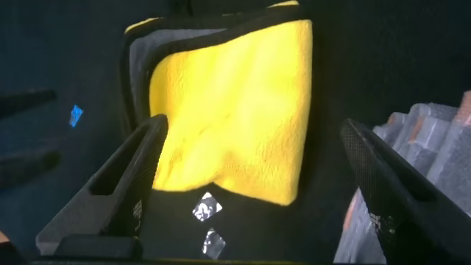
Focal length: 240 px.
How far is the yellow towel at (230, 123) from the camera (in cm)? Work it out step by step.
Actual size ≈ 11.9 cm
Edge pixels: (230, 40), (230, 191)
Size in pixels = 191 - 40 = 151 px
Depth = focal length * actual size / size in pixels = 240 * 11.9 / 151 = 18.9 cm
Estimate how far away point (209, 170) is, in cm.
19.6
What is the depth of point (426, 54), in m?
0.16
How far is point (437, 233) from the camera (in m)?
0.07
